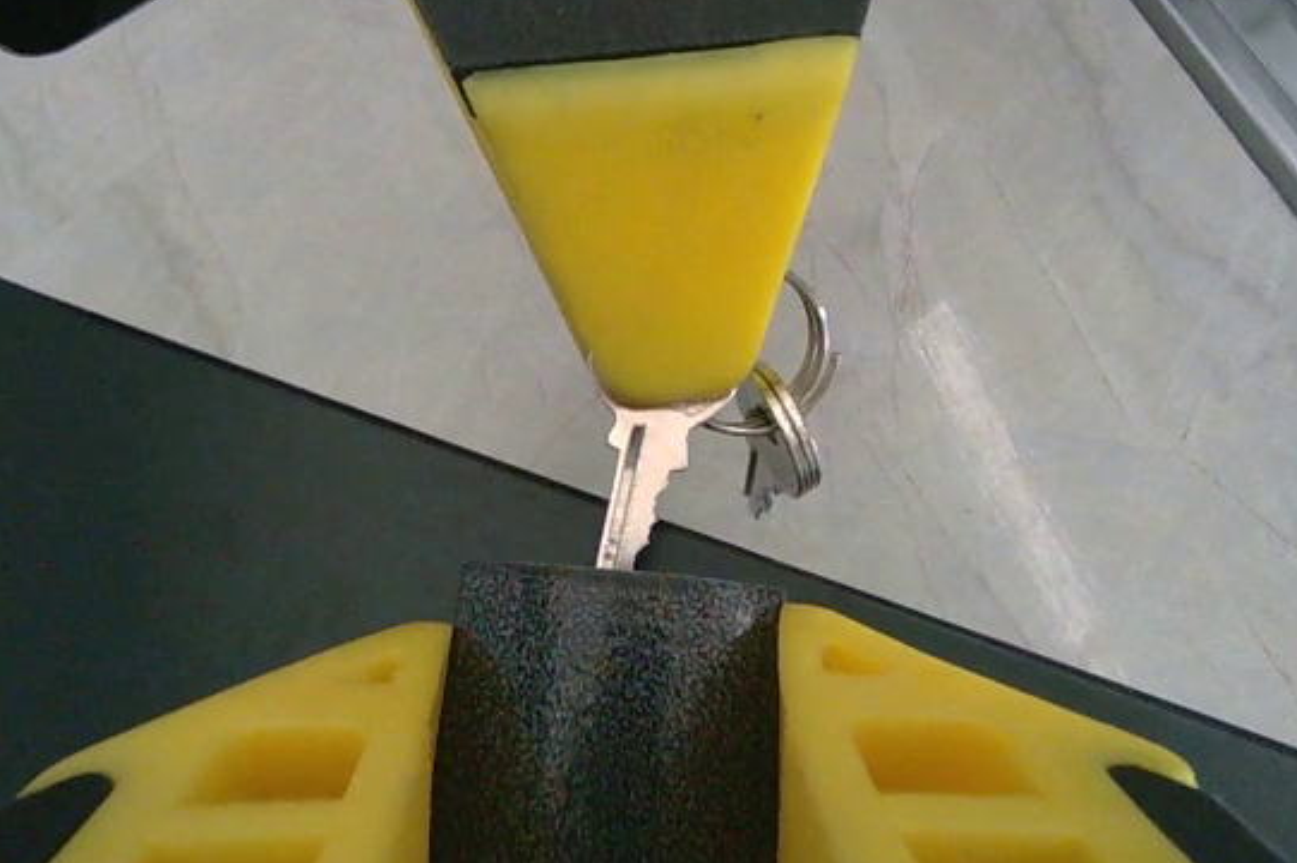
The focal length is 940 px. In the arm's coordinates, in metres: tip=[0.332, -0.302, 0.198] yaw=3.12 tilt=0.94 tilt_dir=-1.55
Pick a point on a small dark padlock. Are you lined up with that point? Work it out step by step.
Small dark padlock: pixel (612, 746)
Where the gripper would land if lowered vertically: (605, 670)
Error right in the image ≈ 0.001 m
Error up in the image ≈ -0.008 m
Image right, in the arm's axes = (cos(yaw), sin(yaw)) = (cos(3.12), sin(3.12)) = (-1.000, 0.022)
Image up, in the arm's axes = (-sin(yaw), cos(yaw)) = (-0.022, -1.000)
Move = error right * image right + error up * image up = 0.001 * (-1.000, 0.022) + (-0.008) * (-0.022, -1.000) = (-0.001, 0.008) m
Goal = tip + move = (0.332, -0.302) + (-0.001, 0.008) = (0.331, -0.294) m
Length of the move = sqrt((-0.001)^2 + 0.008^2) = 0.008 m
Lined up (within 0.02 m)? 0.008 < 0.02, so yes
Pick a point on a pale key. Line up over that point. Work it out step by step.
Pale key: pixel (636, 492)
Where the gripper would land if lowered vertically: (605, 670)
Error right in the image ≈ 0.004 m
Error up in the image ≈ 0.018 m
Image right, in the arm's axes = (cos(yaw), sin(yaw)) = (cos(3.12), sin(3.12)) = (-1.000, 0.022)
Image up, in the arm's axes = (-sin(yaw), cos(yaw)) = (-0.022, -1.000)
Move = error right * image right + error up * image up = 0.004 * (-1.000, 0.022) + 0.018 * (-0.022, -1.000) = (-0.004, -0.018) m
Goal = tip + move = (0.332, -0.302) + (-0.004, -0.018) = (0.328, -0.320) m
Length of the move = sqrt((-0.004)^2 + (-0.018)^2) = 0.018 m
Lined up before moving (within 0.02 m)? 0.018 < 0.02, so yes
